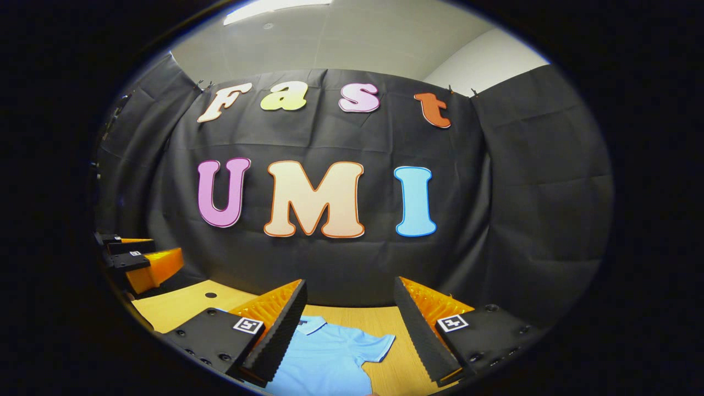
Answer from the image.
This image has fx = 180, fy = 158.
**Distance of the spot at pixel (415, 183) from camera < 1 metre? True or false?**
true

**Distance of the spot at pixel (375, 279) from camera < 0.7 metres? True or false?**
true

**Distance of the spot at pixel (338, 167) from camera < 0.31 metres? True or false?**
false

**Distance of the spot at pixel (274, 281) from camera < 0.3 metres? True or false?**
false

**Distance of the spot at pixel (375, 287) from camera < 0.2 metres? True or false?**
false

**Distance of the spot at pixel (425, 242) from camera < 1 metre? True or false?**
true

